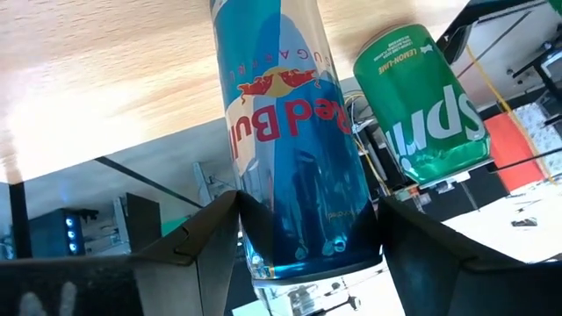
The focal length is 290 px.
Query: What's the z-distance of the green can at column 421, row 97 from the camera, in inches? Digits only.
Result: 7.9
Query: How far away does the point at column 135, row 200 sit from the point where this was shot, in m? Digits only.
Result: 2.886
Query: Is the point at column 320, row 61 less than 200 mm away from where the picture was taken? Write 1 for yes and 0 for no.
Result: 1
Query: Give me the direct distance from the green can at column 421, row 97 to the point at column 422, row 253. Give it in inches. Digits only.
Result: 6.1
